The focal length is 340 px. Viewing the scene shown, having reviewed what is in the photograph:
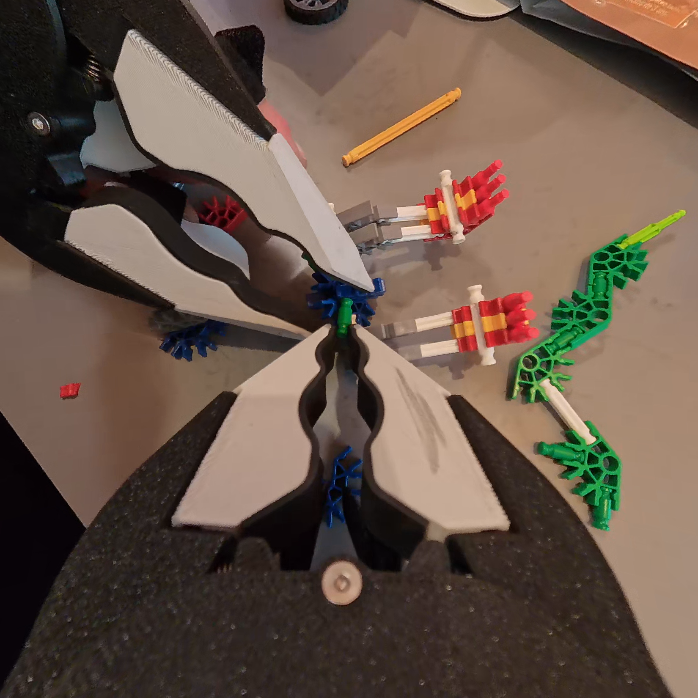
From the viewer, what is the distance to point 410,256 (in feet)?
0.630

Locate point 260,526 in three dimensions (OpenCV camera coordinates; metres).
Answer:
(-0.017, 0.034, 0.062)

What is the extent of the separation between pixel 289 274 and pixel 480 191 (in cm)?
10.2

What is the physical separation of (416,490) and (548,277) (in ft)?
0.531

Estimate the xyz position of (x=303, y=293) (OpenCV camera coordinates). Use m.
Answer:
(-0.026, -0.029, 0.188)

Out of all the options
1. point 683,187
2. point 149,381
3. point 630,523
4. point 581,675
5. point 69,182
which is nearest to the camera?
point 581,675

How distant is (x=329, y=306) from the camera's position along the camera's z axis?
0.154m

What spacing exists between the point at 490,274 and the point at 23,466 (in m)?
0.264

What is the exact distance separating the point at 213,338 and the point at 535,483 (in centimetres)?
16.1

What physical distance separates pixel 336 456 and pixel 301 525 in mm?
91

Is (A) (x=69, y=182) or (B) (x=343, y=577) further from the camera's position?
(A) (x=69, y=182)

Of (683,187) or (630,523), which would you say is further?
(683,187)

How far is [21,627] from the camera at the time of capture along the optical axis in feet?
0.477

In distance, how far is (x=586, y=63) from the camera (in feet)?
0.753

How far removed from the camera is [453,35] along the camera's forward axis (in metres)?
0.243

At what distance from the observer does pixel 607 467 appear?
6.00 inches

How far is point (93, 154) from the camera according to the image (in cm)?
12.1

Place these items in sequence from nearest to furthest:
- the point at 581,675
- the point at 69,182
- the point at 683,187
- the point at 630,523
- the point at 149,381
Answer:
1. the point at 581,675
2. the point at 69,182
3. the point at 630,523
4. the point at 149,381
5. the point at 683,187

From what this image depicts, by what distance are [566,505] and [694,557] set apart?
13.7 cm

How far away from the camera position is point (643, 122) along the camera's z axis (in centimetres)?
21.3

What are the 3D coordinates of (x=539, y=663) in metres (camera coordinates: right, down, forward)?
(0.024, 0.040, 0.042)

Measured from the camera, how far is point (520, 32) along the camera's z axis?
0.791ft

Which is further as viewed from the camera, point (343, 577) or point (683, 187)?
point (683, 187)
